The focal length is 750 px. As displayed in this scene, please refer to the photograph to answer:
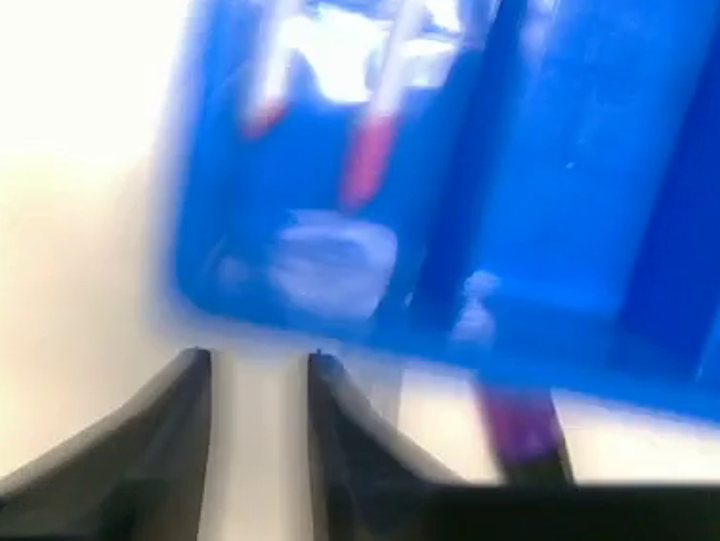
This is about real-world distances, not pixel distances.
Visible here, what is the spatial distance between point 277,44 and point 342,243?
76 mm

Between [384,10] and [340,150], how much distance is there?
0.051m

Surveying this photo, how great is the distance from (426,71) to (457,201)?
0.158 ft

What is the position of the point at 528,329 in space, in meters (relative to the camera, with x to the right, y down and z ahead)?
(0.058, 0.021, 0.268)

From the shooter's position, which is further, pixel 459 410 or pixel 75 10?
pixel 459 410

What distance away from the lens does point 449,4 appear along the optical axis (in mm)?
271

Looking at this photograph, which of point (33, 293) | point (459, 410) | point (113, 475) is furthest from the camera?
point (459, 410)

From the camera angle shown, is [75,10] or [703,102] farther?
[703,102]

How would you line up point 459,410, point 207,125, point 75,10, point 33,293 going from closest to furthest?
point 207,125, point 75,10, point 33,293, point 459,410

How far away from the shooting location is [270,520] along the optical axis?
1.038ft

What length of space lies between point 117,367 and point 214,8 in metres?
0.155

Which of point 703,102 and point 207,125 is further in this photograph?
point 703,102

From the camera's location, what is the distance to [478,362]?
0.222 meters

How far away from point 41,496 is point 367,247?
217 mm

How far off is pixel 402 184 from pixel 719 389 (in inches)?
4.93

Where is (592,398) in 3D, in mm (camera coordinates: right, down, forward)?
(68, 38, 229)

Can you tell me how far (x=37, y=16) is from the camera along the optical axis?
257 millimetres

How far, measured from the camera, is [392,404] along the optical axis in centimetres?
30.8

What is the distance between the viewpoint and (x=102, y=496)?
3.06 inches

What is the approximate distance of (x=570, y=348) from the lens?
253 millimetres

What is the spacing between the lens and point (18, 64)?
0.260m

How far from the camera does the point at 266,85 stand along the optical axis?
257mm

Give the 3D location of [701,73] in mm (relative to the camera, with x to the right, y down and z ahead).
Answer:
(123, -71, 286)
